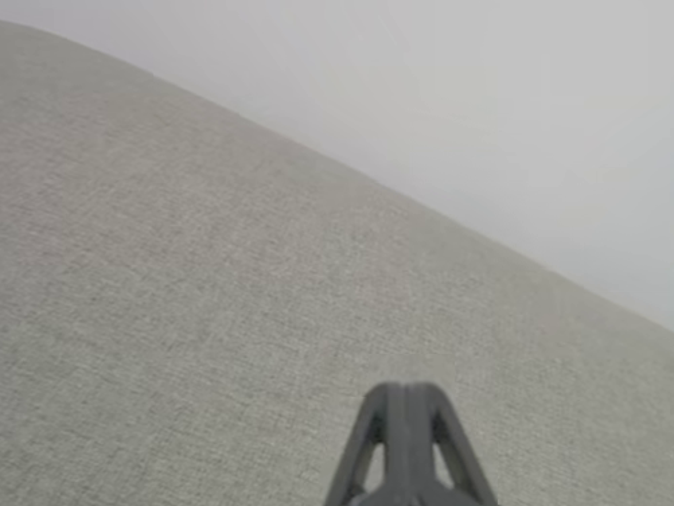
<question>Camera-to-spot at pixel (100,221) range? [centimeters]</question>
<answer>~32.8 cm.</answer>
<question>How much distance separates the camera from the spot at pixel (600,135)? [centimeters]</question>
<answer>~65.3 cm.</answer>
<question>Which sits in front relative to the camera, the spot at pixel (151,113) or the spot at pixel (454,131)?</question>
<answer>The spot at pixel (151,113).</answer>
